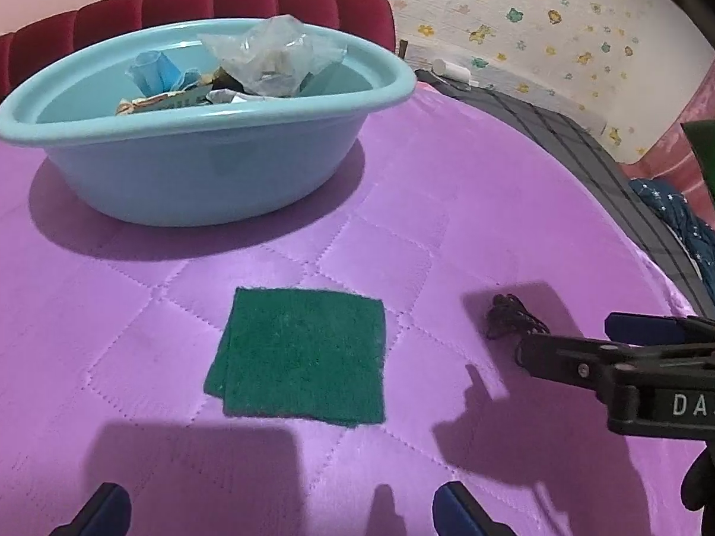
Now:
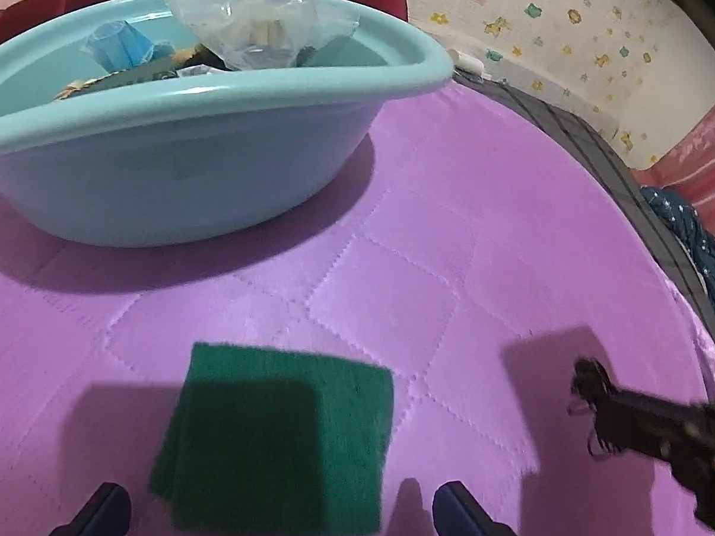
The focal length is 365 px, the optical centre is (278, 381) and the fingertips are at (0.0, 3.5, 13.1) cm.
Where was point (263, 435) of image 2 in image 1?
[290, 346]
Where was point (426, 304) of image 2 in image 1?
[409, 263]
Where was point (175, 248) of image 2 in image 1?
[212, 228]
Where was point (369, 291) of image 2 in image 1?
[364, 254]
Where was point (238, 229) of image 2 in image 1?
[261, 213]
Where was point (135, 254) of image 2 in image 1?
[182, 232]
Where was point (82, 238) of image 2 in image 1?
[139, 219]
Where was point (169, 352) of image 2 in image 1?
[215, 297]
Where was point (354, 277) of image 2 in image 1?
[352, 246]
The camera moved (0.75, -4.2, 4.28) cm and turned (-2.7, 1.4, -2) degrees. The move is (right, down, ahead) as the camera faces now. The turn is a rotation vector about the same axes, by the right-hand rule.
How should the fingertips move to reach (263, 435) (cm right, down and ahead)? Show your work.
Match in image 1: (290, 346)
Lens distortion: small
With the camera's turn undone = (290, 346) rotated by (2.7, -1.4, 2) degrees = (283, 329)
Parallax in y = 329 − 435 = -106 px
Pixels from centre = 329 − 381 = -52 px
Depth = (focal length × move down − pixels from centre × move ahead) / parallax = (365 × (-4.2) − (-52) × 4.28) / (-106) = (-1533 − (-222.56)) / (-106) = -1310.44 / (-106) = 12.4 cm
Right of the camera = (x − centre x) × depth / focal length = (263 − 278) × 12.4 / 365 = -0.5 cm
Down from the camera = (y − centre y) × depth / focal length = (435 − 381) × 12.4 / 365 = 1.8 cm
Offset = (right, down, depth) − fingertips = (-0.5, 1.8, 12.4) − (0.0, 3.5, 13.1) = (-0.5, -1.7, -0.7) cm
Between the fingers? maybe
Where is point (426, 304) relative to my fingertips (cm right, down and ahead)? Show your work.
Match in image 1: (409, 263)
Lens distortion: too large to triangulate
Estimated depth ≈ 15.8 cm
Right of the camera ≈ 6.9 cm
Down from the camera ≈ -3.6 cm
Offset = (right, down, depth) − fingertips = (6.9, -3.6, 15.8) − (0.0, 3.5, 13.1) = (6.9, -7.1, 2.7) cm
Between the fingers? no
